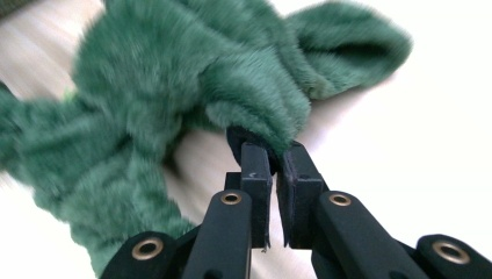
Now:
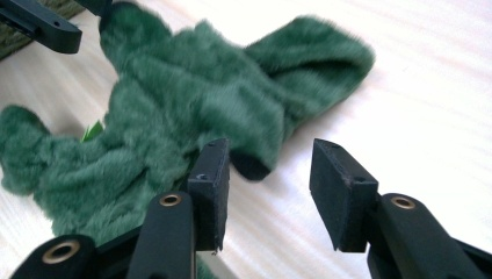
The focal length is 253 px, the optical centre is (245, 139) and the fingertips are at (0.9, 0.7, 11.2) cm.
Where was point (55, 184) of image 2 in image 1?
[36, 145]
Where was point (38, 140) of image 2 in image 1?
[12, 105]
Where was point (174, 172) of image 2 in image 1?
[166, 137]
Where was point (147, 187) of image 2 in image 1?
[136, 153]
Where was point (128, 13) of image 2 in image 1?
out of view
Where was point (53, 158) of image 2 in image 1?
[31, 121]
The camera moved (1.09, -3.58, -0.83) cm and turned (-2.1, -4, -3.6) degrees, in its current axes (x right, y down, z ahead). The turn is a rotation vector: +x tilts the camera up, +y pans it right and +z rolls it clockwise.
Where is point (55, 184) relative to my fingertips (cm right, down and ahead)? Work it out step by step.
Match in image 1: (36, 145)
Lens distortion: small
Without the rotation = (36, 145) rotated by (2.1, 4, 3.6) degrees = (64, 124)
Shift in y = 124 − 184 = -60 px
Pixels from centre = 124 − 139 = -15 px
Depth = (focal length × move down − pixels from centre × move ahead) ÷ shift = (253 × (-3.58) − (-15) × (-0.83)) ÷ (-60) = (-905.74 − 12.45) ÷ (-60) = -918.19 ÷ (-60) = 15.3 cm
Right of the camera = (x − centre x) × depth ÷ focal length = (55 − 245) × 15.3 ÷ 253 = -11.5 cm
Down from the camera = (y − centre y) × depth ÷ focal length = (184 − 139) × 15.3 ÷ 253 = 2.7 cm
From the fingertips = (right, down, depth) − fingertips = (-11.5, 2.7, 15.3) − (0.9, 0.7, 11.2) = (-12.4, 2.0, 4.1) cm
Between the fingers? no
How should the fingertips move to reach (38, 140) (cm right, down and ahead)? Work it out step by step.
Match in image 1: (12, 105)
Lens distortion: small
Without the rotation = (12, 105) rotated by (2.1, 4, 3.6) degrees = (44, 84)
Shift in y = 84 − 140 = -56 px
Pixels from centre = 84 − 139 = -55 px
Depth = (focal length × move down − pixels from centre × move ahead) ÷ shift = (253 × (-3.58) − (-55) × (-0.83)) ÷ (-56) = (-905.74 − 45.65) ÷ (-56) = -951.39 ÷ (-56) = 17.0 cm
Right of the camera = (x − centre x) × depth ÷ focal length = (38 − 245) × 17.0 ÷ 253 = -13.9 cm
Down from the camera = (y − centre y) × depth ÷ focal length = (140 − 139) × 17.0 ÷ 253 = 0.1 cm
From the fingertips = (right, down, depth) − fingertips = (-13.9, 0.1, 17.0) − (0.9, 0.7, 11.2) = (-14.8, -0.6, 5.8) cm
Between the fingers? no
